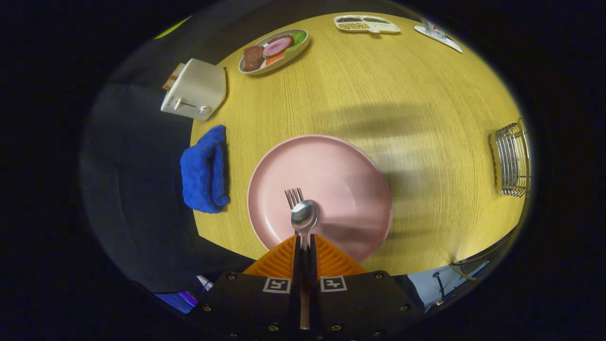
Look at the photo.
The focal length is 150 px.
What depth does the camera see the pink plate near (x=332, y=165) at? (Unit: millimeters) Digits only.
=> 187
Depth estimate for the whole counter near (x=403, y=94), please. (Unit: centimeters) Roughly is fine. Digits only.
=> 15
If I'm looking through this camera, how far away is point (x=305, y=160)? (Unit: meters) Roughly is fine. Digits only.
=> 0.20
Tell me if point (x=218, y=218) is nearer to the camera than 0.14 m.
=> Nope
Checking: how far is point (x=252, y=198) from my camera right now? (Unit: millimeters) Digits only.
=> 221
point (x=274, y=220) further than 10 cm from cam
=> Yep
